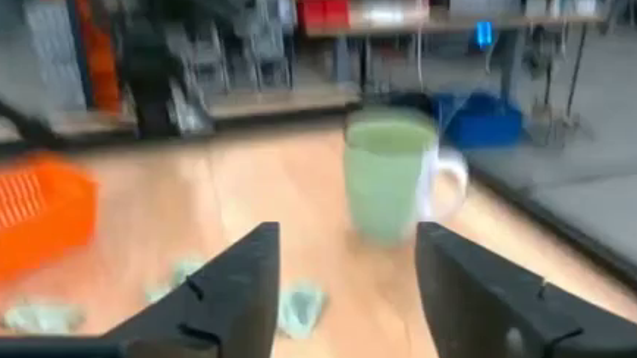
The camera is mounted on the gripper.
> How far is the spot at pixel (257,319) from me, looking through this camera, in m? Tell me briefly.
The spot at pixel (257,319) lies at roughly 0.080 metres from the camera.
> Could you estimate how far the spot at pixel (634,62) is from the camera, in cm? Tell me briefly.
The camera sees the spot at pixel (634,62) at a depth of 449.4 centimetres.
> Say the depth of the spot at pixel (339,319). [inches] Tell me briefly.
The estimated depth of the spot at pixel (339,319) from the camera is 14.6 inches.
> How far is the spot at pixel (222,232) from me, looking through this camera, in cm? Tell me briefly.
The range from the camera to the spot at pixel (222,232) is 48.0 centimetres.
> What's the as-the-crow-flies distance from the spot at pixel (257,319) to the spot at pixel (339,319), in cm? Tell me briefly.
Going straight from the spot at pixel (257,319) to the spot at pixel (339,319) covers 30.4 centimetres.
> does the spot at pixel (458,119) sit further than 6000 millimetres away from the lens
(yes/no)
no
